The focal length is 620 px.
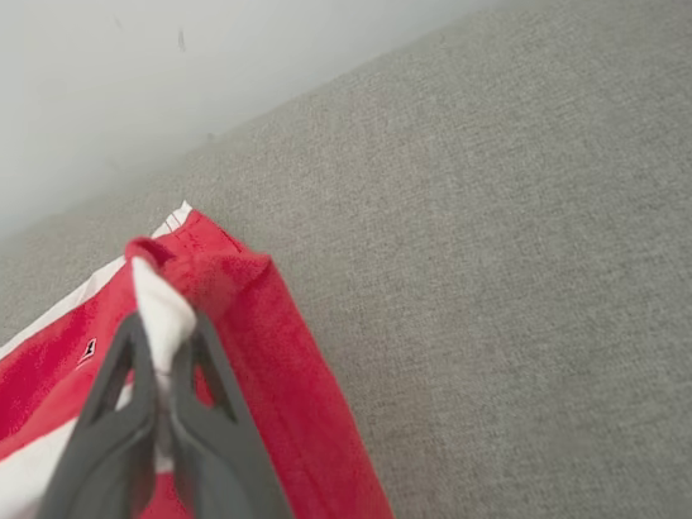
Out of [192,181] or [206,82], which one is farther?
[206,82]

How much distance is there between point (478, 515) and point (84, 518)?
0.146m

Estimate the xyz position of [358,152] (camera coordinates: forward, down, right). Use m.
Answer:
(0.306, -0.050, 0.004)

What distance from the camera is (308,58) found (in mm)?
495

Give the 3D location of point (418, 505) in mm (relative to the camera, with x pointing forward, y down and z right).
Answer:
(192, 74, 21)

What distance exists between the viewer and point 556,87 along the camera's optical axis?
0.283 meters

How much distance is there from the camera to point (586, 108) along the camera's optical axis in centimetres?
26.9

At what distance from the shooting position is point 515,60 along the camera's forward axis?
30.7 cm

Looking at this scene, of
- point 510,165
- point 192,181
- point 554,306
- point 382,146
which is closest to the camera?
point 554,306

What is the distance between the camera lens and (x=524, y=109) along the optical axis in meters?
0.283

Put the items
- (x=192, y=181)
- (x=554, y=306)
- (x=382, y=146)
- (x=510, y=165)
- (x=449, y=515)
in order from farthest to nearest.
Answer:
1. (x=192, y=181)
2. (x=382, y=146)
3. (x=510, y=165)
4. (x=554, y=306)
5. (x=449, y=515)

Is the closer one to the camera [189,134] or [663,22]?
[663,22]

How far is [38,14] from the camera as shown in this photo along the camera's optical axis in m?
0.434

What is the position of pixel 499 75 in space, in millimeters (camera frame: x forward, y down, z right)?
(304, -80, 63)

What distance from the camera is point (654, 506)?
0.576 feet

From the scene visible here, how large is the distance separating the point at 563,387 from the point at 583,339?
1.7 cm

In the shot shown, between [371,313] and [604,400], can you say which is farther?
[371,313]

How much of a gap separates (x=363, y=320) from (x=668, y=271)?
3.68 inches

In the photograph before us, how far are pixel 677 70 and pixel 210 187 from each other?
0.674 ft

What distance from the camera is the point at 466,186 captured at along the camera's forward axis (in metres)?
0.265

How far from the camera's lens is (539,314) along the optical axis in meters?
0.219

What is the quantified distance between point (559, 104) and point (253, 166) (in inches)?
5.63

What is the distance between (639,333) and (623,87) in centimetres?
10.8
